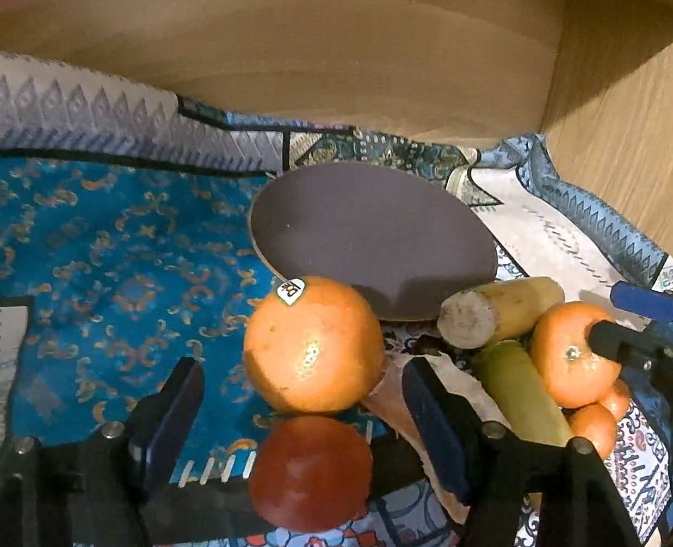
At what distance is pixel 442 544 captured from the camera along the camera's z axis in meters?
0.11

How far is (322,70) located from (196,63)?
124mm

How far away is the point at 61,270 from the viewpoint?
0.593 ft

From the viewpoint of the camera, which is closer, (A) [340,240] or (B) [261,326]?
(B) [261,326]

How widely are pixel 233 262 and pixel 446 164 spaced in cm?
28.9

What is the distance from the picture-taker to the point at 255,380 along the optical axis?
0.458 feet

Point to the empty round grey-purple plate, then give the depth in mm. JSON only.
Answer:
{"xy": [374, 228], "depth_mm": 275}

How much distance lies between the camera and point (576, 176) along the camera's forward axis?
368 millimetres

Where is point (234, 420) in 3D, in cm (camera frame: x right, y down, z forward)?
(-5.0, 7.4, 15.0)

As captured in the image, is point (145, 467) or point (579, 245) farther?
point (579, 245)

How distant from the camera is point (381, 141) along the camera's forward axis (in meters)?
0.35

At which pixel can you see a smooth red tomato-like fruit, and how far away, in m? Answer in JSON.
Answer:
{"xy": [310, 472], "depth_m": 0.102}

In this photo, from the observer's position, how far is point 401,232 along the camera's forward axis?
0.906 ft

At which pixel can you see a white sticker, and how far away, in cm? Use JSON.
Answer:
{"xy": [291, 292], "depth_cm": 14.5}

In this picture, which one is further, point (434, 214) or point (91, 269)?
point (434, 214)

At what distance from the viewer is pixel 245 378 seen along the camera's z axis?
17.0 cm

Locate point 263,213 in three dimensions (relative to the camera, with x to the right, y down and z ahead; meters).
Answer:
(-0.056, -0.047, 0.251)

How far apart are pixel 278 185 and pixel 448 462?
25.5cm

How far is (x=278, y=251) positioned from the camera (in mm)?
226

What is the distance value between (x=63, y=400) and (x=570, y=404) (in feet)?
0.94

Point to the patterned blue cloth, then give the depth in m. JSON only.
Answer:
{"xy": [107, 272], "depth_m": 0.202}
